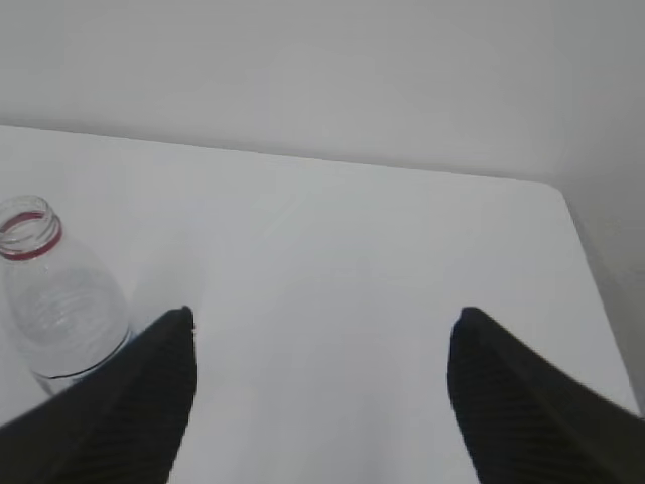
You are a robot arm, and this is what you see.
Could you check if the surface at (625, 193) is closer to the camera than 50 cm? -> No.
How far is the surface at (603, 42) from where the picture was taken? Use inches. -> About 20 in.
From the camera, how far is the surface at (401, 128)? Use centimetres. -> About 62 cm.
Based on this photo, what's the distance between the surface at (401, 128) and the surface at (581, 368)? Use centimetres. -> About 33 cm.
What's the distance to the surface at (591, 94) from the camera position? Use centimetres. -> About 55 cm.
